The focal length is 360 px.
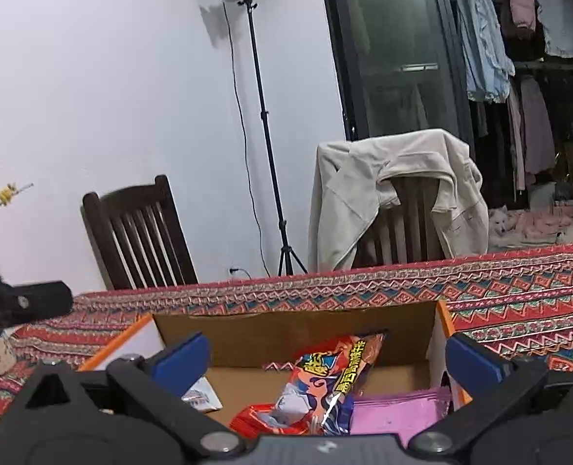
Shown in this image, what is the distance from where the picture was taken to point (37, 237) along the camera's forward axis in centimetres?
69.7

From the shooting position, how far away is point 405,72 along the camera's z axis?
1.809 metres

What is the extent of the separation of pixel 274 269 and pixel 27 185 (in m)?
1.419

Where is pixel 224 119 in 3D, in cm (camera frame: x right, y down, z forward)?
(-30.9, -54.9, 169.8)

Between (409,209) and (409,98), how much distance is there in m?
1.045

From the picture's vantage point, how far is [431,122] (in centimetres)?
184.9

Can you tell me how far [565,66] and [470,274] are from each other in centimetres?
336.3

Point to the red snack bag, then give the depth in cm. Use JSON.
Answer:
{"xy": [323, 386], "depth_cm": 26.8}

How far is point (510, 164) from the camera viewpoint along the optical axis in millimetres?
2733

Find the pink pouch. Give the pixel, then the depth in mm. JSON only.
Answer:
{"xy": [394, 415], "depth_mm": 224}

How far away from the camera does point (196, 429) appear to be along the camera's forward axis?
0.194ft

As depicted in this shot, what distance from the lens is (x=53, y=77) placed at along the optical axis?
74.5 cm

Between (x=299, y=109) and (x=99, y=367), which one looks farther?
(x=299, y=109)

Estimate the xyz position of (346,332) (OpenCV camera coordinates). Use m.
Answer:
(0.058, 0.099, 0.344)

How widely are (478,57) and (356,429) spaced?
8.375 ft

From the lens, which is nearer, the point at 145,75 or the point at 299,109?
the point at 145,75

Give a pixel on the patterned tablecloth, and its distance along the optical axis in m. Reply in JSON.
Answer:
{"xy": [572, 303], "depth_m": 0.348}

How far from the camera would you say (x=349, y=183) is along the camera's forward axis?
3.667 ft

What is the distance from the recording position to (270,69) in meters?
1.729

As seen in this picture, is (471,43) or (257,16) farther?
(471,43)
